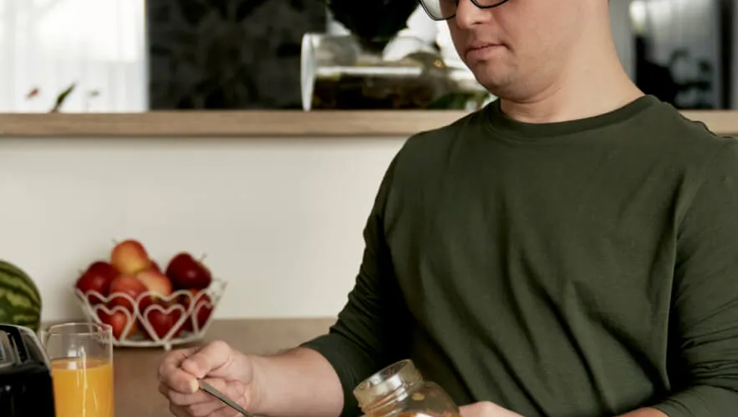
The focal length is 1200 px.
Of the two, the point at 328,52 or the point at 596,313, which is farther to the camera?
the point at 328,52

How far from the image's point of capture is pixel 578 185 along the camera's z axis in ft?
3.94

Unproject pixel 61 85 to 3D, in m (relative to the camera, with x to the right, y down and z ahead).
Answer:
(-1.93, -0.77, 7.55)

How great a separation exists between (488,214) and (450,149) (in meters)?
0.11

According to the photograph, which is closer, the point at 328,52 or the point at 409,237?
the point at 409,237

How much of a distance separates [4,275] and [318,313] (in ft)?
2.04

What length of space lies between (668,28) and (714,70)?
63 centimetres

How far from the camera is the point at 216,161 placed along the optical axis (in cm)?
218

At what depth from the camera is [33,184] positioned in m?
2.15

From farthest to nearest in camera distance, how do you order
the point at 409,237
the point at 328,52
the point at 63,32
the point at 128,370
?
the point at 63,32
the point at 328,52
the point at 128,370
the point at 409,237

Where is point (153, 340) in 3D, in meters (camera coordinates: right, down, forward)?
(-0.35, 0.21, 1.94)

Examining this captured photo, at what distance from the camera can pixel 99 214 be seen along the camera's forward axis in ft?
7.12

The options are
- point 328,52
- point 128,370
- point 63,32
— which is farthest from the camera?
point 63,32

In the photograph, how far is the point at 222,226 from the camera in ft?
7.20

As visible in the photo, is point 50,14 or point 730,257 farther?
point 50,14

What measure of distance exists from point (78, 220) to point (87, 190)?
6 cm

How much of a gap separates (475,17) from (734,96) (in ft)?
16.7

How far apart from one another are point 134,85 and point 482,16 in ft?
21.9

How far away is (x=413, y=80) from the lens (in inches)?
85.4

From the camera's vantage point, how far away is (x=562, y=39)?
1178 mm

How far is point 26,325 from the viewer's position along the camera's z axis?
185cm

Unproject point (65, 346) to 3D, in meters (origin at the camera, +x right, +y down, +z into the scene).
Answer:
(-0.30, 0.14, 1.18)

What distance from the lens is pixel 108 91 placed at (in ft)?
24.8
